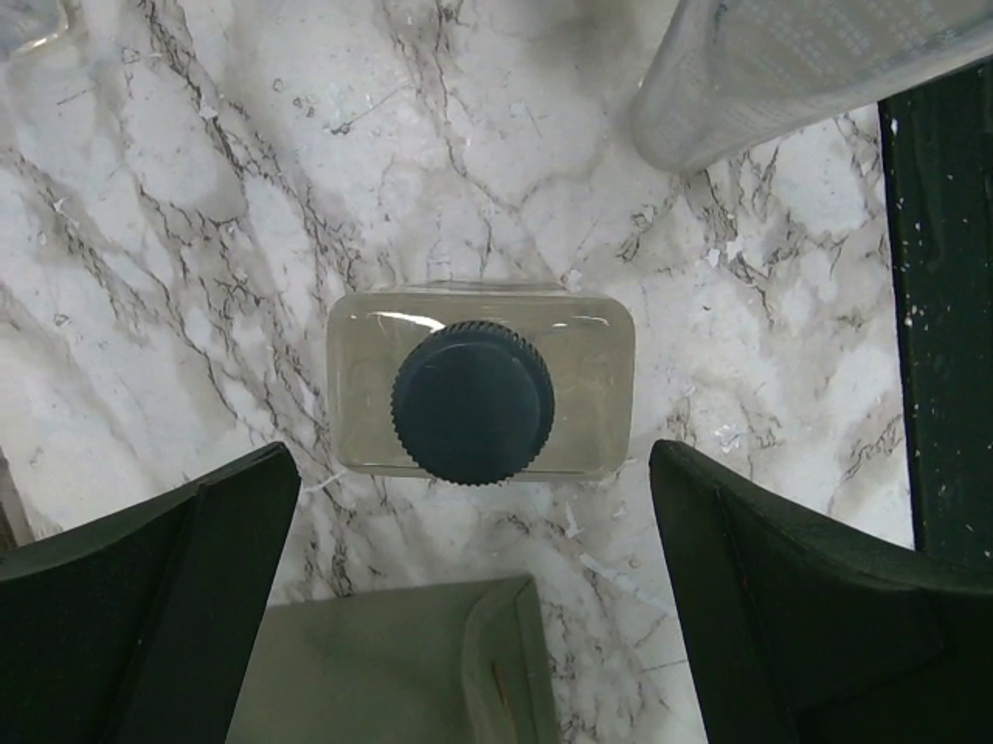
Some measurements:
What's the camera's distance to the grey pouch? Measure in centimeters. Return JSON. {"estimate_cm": 15.7}
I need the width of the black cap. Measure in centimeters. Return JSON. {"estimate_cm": 3.4}
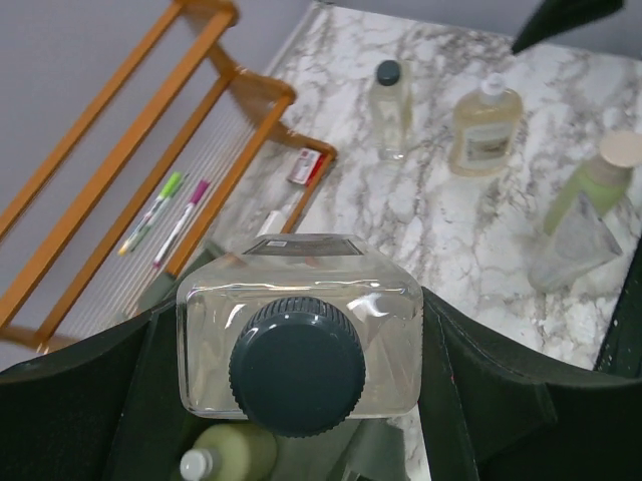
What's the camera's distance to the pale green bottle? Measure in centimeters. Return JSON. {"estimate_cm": 45.3}
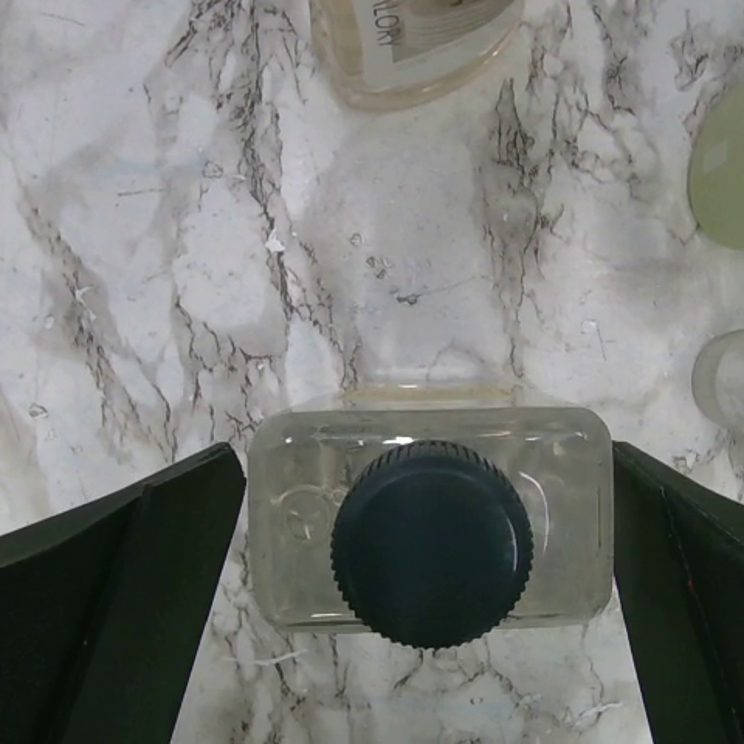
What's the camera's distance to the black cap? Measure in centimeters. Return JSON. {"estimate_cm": 10.3}
